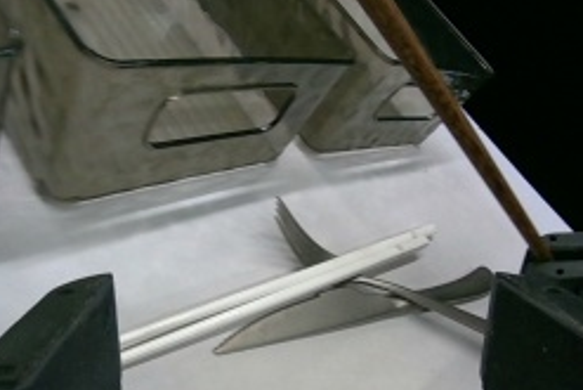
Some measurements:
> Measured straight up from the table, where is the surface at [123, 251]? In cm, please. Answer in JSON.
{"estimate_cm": 0.0}
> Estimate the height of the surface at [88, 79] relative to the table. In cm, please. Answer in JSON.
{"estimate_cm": 6.8}
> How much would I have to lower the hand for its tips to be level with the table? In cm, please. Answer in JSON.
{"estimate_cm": 10.0}
